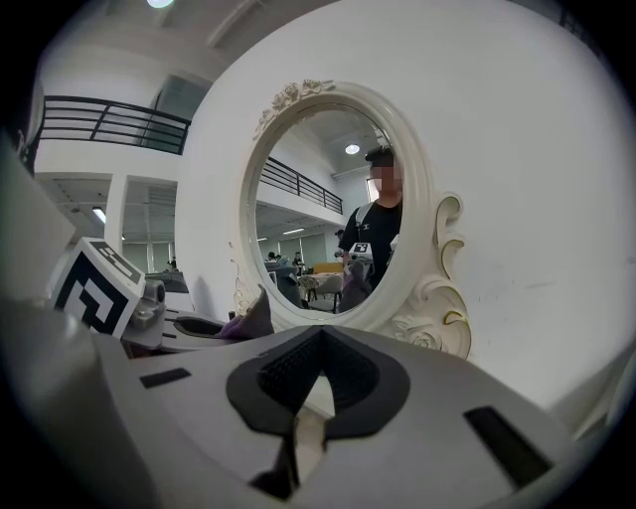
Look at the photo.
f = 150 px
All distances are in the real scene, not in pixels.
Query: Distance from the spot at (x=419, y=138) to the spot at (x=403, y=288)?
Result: 0.240m.
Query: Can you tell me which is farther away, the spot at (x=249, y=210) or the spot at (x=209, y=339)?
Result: The spot at (x=249, y=210).
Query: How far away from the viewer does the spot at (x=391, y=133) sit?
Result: 0.200m.
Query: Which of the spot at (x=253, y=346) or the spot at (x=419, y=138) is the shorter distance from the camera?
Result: The spot at (x=253, y=346).
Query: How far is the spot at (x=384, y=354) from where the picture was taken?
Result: 0.063m.
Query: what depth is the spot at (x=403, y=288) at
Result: 0.209m.
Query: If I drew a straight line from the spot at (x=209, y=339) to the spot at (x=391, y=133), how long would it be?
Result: 0.372m.
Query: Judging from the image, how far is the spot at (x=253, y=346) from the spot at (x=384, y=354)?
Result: 0.068m.
